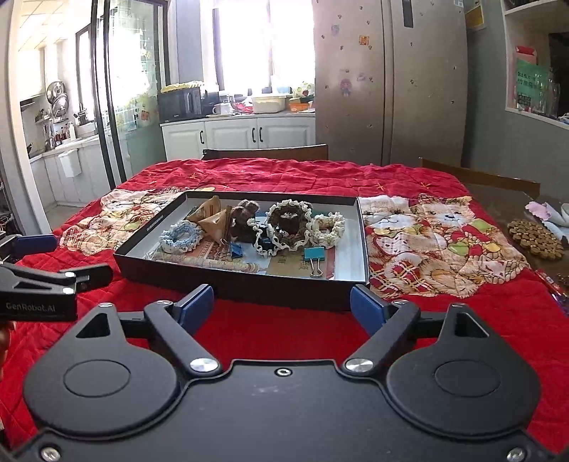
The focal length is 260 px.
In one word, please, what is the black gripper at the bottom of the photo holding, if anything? Nothing
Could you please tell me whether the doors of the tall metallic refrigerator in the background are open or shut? The refrigerator doors are shut.
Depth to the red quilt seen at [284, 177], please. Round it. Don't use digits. twenty-four inches
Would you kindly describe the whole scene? A table with a red quilted cover stands in a home, with a dark-rimmed tray of small items, including ring-shaped fabric pieces, on top. Behind it are white cabinets, a bright window and a large metallic refrigerator. Black gripper parts are visible at the bottom and left edges of the photo.
